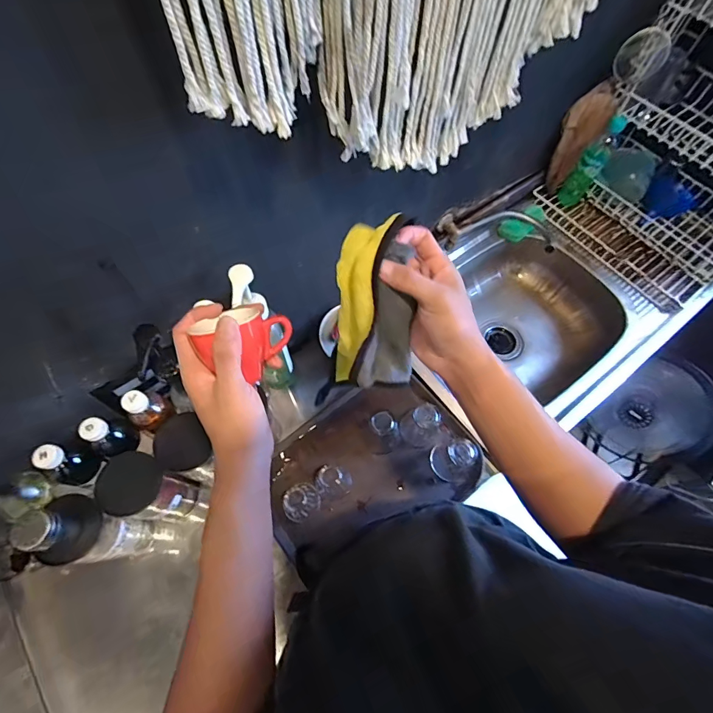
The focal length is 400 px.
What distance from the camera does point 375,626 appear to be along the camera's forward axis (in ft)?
0.955

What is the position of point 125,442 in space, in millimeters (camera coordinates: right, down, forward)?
(-361, 135, 629)

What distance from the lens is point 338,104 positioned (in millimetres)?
424

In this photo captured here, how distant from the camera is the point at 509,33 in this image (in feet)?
1.624

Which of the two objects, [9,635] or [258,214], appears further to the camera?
[9,635]

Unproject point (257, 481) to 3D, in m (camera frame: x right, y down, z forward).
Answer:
(-0.088, 0.110, 0.355)

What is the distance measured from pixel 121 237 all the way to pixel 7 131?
0.124 meters

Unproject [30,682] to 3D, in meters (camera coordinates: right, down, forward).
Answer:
(-0.514, 0.515, 0.635)

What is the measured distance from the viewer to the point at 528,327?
3.362 ft

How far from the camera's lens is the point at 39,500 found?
60.2 cm

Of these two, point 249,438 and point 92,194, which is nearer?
point 249,438

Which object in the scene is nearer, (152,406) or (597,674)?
(597,674)

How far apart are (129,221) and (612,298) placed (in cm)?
98.3

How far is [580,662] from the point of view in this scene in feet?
0.708

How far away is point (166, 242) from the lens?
484mm

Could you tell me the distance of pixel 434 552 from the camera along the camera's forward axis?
362 mm

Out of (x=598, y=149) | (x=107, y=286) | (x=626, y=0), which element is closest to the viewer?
(x=107, y=286)

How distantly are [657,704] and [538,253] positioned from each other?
100.8 cm

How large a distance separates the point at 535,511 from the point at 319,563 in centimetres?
29.2

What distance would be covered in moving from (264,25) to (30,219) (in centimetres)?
28.1

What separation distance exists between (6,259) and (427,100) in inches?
18.85

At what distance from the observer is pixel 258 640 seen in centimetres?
33.6

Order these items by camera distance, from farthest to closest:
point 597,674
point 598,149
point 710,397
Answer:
point 710,397 → point 598,149 → point 597,674
